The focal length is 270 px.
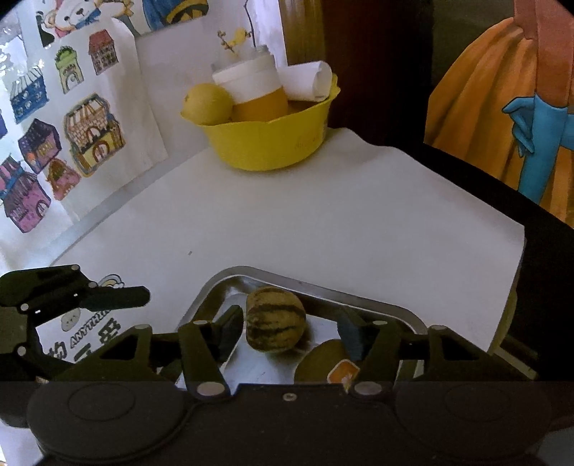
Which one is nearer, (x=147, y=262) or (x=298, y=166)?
(x=147, y=262)

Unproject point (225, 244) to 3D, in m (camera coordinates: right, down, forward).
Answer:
(-0.071, -0.003, 0.290)

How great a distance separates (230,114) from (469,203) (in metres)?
0.316

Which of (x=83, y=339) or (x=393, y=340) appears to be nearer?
(x=393, y=340)

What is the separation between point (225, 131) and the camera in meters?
0.275

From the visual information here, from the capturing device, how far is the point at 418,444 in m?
0.036

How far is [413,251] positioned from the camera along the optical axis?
0.830 ft

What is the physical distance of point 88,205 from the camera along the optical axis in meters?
0.320

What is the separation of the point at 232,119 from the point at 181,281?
0.657 feet

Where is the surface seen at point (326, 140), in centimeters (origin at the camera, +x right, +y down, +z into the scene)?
(5.7, -16.5, 39.1)

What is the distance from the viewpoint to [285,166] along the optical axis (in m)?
0.344

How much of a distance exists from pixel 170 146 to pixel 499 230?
0.484 metres

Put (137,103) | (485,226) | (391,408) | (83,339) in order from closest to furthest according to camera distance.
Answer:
1. (391,408)
2. (83,339)
3. (485,226)
4. (137,103)

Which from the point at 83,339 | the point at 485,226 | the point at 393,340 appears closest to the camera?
the point at 393,340

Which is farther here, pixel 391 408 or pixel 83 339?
pixel 83 339

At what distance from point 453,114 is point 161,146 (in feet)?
1.793

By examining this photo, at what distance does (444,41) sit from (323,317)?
518 mm

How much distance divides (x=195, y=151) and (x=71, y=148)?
0.699 ft

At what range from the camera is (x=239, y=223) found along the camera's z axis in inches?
12.09

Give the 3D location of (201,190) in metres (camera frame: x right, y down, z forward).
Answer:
(-0.123, -0.080, 0.358)

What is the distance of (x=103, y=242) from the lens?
321 mm

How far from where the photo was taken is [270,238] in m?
0.287

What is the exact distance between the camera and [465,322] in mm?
197
